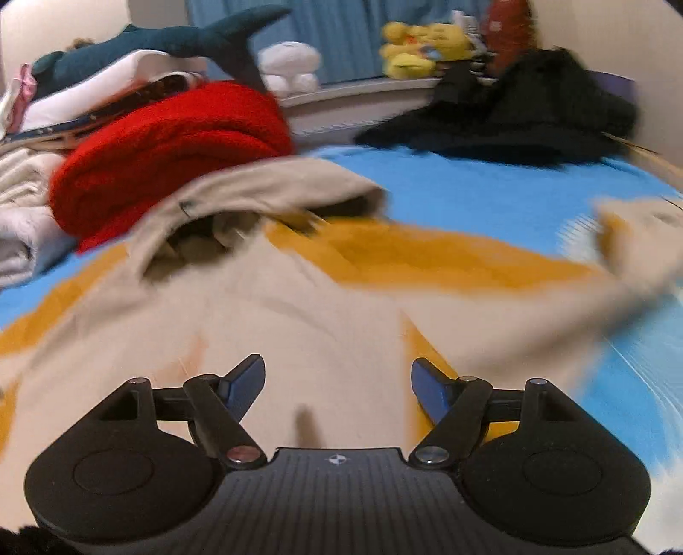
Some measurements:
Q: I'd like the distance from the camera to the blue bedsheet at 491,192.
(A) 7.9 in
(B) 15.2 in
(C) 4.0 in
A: B
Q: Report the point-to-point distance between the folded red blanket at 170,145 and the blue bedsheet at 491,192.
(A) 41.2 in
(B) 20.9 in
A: B
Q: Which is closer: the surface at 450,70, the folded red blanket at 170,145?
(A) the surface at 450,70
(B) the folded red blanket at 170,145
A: B
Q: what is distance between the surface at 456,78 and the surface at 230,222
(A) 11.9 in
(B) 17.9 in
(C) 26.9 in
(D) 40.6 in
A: C
